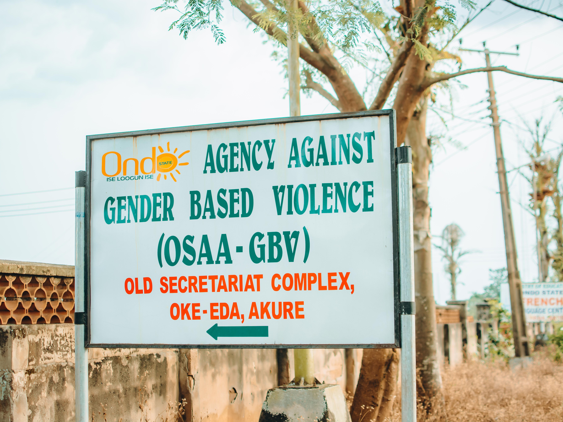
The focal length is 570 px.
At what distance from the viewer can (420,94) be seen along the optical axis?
774 centimetres

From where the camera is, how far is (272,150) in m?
3.77

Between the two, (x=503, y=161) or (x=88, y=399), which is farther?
(x=503, y=161)

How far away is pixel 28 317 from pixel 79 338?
902 millimetres

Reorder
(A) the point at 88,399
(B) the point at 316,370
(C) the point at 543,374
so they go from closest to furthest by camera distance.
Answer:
(A) the point at 88,399
(B) the point at 316,370
(C) the point at 543,374

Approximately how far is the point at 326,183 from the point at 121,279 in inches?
60.7

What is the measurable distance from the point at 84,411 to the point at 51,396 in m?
0.92

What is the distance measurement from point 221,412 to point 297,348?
3662mm

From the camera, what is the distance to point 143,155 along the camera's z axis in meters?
3.93

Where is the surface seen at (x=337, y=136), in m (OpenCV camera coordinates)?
(0.36, -0.48, 3.67)

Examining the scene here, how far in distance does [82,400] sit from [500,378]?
9.82m

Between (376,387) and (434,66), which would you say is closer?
(376,387)

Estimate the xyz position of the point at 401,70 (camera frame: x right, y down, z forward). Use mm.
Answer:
(1611, -1896, 7655)

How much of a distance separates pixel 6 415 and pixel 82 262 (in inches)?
49.8

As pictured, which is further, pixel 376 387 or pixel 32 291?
pixel 376 387

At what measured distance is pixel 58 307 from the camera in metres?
4.81

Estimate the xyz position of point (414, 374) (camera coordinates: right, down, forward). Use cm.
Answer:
(79, 98, 337)

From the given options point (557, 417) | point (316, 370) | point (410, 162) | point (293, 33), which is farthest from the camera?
point (316, 370)

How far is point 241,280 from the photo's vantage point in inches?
145

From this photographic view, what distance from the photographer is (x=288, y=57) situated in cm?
654

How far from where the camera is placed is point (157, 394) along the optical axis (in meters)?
5.89

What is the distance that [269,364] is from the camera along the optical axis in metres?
8.49

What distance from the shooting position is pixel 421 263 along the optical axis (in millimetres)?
9101
